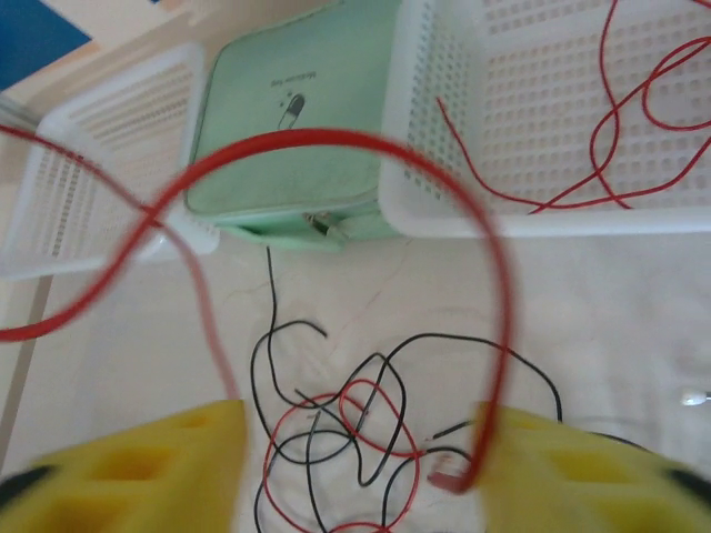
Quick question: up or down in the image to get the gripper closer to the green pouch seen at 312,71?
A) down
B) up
B
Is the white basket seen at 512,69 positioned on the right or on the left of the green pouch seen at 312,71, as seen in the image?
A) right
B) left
A
